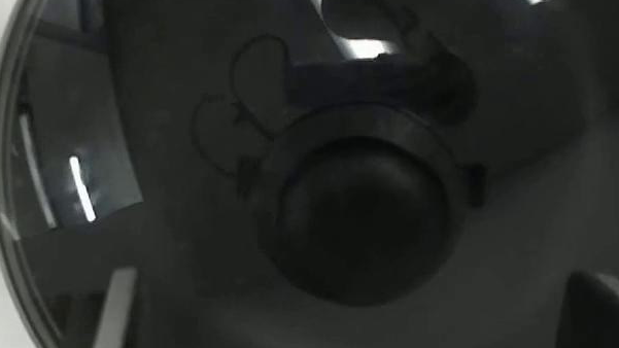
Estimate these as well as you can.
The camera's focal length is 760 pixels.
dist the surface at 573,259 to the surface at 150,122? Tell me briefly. Roughly 14.6 cm in a straight line.
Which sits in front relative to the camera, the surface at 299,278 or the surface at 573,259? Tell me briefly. I'd say the surface at 299,278.
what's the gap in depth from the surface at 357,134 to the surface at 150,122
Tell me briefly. by 4.4 cm
